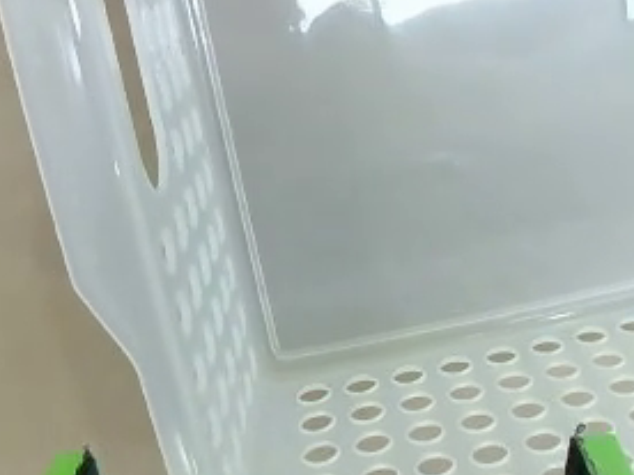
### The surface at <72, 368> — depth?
It's 212 millimetres away.

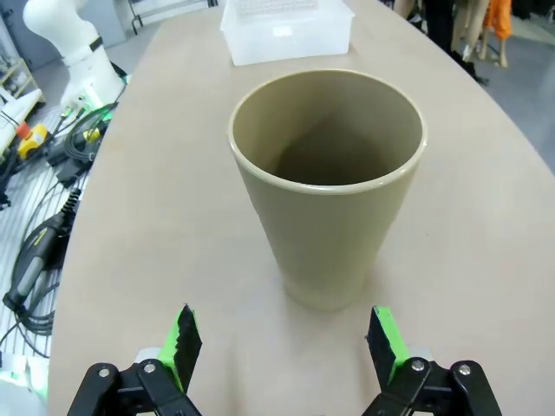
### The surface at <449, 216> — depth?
It's 274 millimetres away.

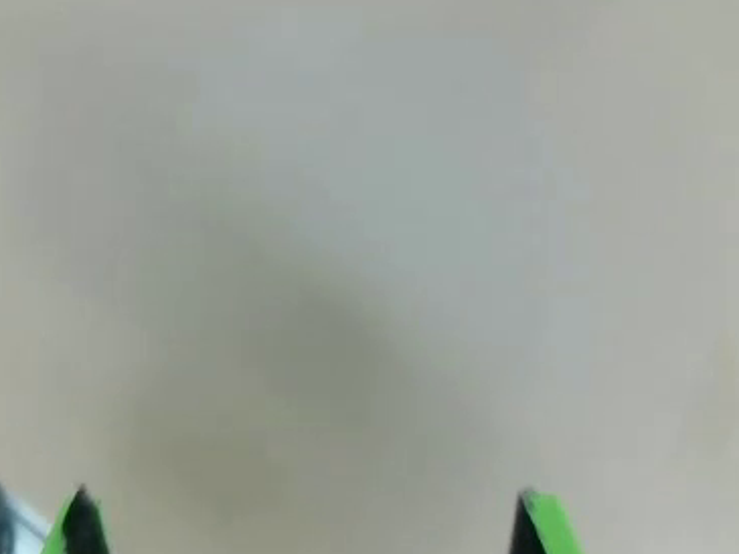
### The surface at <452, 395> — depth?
It's 328 millimetres away.

